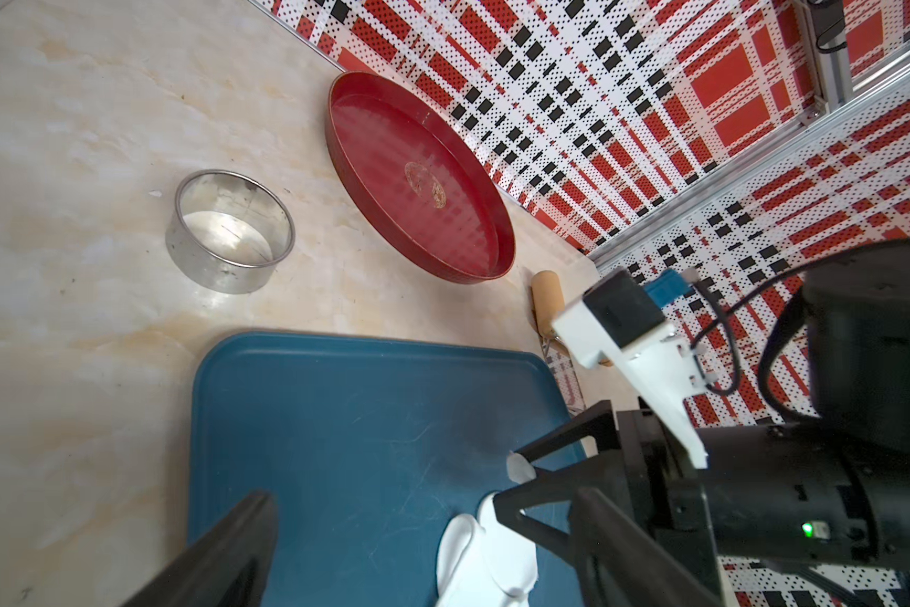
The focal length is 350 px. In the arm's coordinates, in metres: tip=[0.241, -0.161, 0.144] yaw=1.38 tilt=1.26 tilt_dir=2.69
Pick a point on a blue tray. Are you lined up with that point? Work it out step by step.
Blue tray: pixel (377, 429)
Spot straight below the gripper: (252, 562)
Error right in the picture ≈ 0.062 m
Error up in the picture ≈ 0.077 m
Picture right, in the arm's axes = (cos(yaw), sin(yaw)) = (cos(1.38), sin(1.38)) = (0.190, 0.982)
Picture up, in the arm's axes = (-sin(yaw), cos(yaw)) = (-0.982, 0.190)
Move = error right · picture right + error up · picture up = 0.062 · (0.190, 0.982) + 0.077 · (-0.982, 0.190) = (-0.064, 0.076) m
New position = tip + move = (0.241, -0.161) + (-0.064, 0.076) = (0.177, -0.085) m
Distance to move = √((-0.064)² + 0.076²) = 0.099 m
Lined up (within 0.02 m)? 0.099 ≥ 0.02, so no
